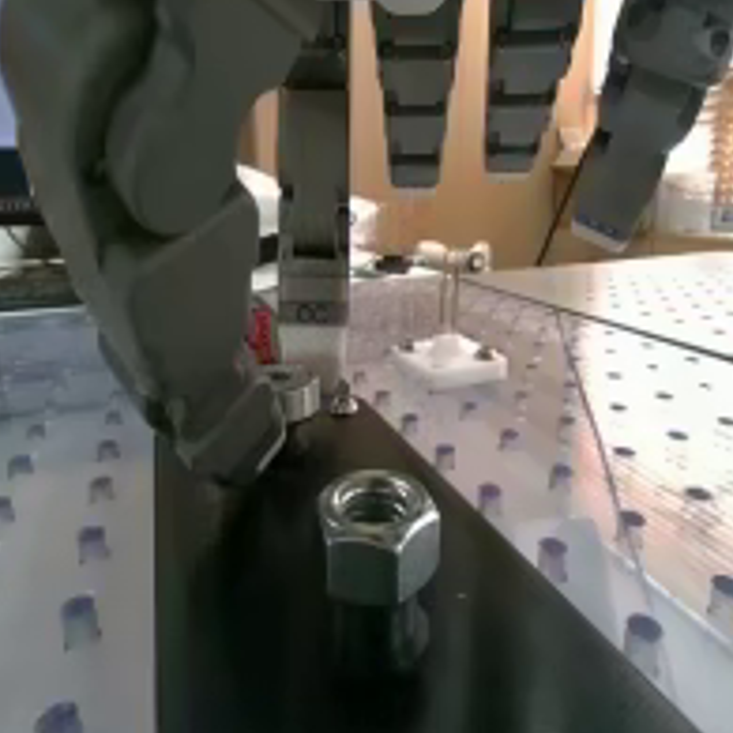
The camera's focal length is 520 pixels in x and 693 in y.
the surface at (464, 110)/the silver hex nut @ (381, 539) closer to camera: the silver hex nut @ (381, 539)
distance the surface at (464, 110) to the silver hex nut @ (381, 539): 3066 mm
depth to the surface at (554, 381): 214 mm
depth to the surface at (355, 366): 239 mm
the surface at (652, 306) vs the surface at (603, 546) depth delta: 235 mm
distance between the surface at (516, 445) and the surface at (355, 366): 94 mm
